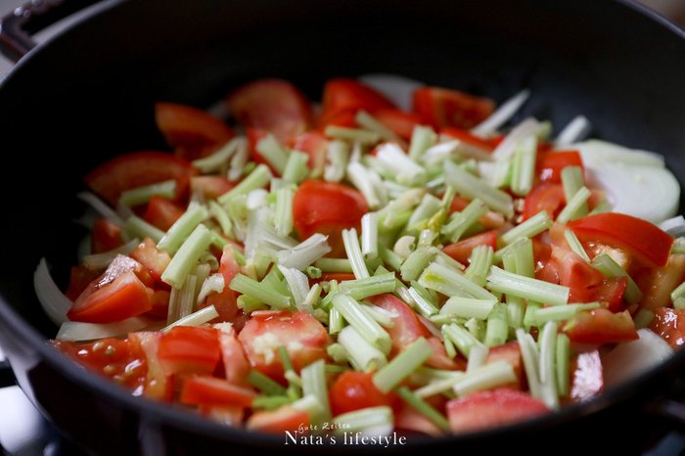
<question>what is distance between the white onion slice seen at x=635, y=357 and the sliced onion seen at x=100, y=329
In metres, please. Just the number.</question>
<answer>0.211</answer>
<question>Let me know the depth of the sliced onion seen at x=100, y=329. In metres, please. Just the number.</question>
<answer>0.450</answer>
<question>the depth at the white onion slice seen at x=635, y=357 (metres)? Just the number.</question>
<answer>0.437</answer>
<question>I want to know how far the chopped tomato seen at x=138, y=173 is from the camera. In metres, please. Just the number.</question>
<answer>0.517</answer>
